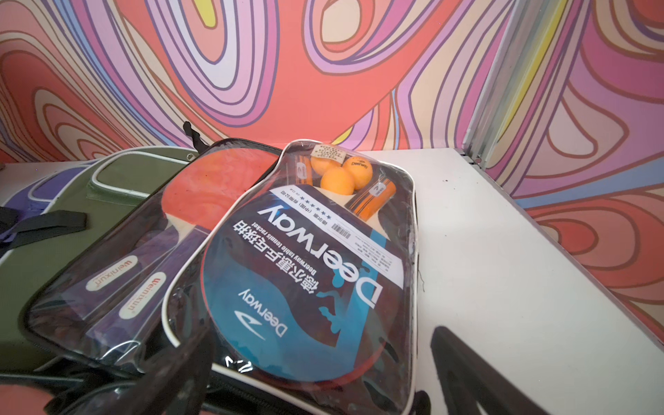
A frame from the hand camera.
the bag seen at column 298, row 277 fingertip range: 8 cm
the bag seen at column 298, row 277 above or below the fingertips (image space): above
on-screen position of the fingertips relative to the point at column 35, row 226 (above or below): below
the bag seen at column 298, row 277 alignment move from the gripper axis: left by 2 cm, then down by 3 cm
